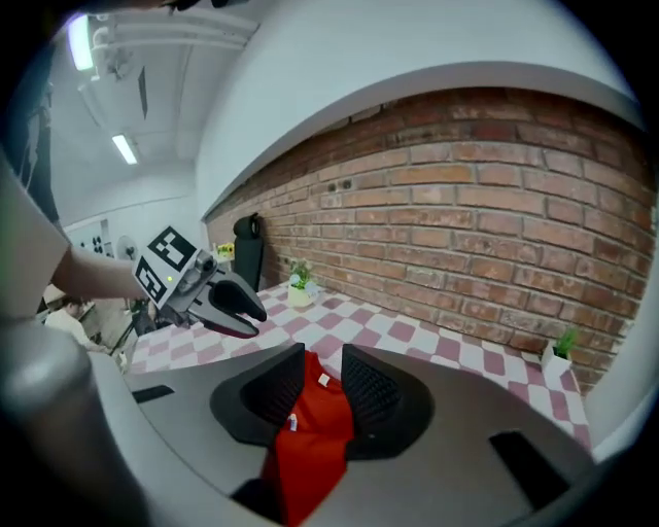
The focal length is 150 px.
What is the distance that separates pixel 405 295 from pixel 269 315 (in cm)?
47.8

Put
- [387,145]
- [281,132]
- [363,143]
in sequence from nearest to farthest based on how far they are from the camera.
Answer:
[387,145] → [363,143] → [281,132]

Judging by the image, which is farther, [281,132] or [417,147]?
[281,132]

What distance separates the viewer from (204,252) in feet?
0.626

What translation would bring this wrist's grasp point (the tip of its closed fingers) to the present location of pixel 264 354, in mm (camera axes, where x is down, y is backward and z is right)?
(-4, 28, -28)

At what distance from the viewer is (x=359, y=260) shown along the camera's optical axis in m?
0.567

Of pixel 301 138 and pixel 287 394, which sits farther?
pixel 301 138

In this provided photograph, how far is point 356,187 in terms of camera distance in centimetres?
49.5

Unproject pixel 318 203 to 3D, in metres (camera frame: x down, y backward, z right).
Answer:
(-0.280, -0.632, -0.029)

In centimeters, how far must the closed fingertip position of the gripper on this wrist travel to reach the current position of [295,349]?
1.8

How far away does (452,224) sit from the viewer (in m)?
0.331

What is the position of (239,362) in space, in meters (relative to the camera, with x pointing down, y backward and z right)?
(0.047, -0.065, -0.043)

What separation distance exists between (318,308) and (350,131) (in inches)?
25.90

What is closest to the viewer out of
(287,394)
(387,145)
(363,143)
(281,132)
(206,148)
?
(287,394)

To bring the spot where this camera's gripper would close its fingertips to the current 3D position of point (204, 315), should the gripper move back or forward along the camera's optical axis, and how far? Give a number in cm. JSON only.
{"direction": "forward", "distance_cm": 6.3}

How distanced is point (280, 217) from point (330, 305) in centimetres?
58.3

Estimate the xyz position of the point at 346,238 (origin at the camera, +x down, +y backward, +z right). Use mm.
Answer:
(-117, -582, 80)

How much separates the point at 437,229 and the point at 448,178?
5.41 inches

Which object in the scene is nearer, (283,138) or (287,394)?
(287,394)

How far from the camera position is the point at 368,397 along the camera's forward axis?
7.0 centimetres

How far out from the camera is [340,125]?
443 mm

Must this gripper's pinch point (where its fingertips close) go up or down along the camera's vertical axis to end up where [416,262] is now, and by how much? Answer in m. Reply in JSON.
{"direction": "up", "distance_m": 0.071}

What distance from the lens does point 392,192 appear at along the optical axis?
0.419 meters

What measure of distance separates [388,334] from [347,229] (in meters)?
0.385

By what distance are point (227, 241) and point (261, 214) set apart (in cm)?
124.9

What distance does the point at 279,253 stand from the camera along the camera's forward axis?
3.165ft

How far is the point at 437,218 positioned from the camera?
355 millimetres
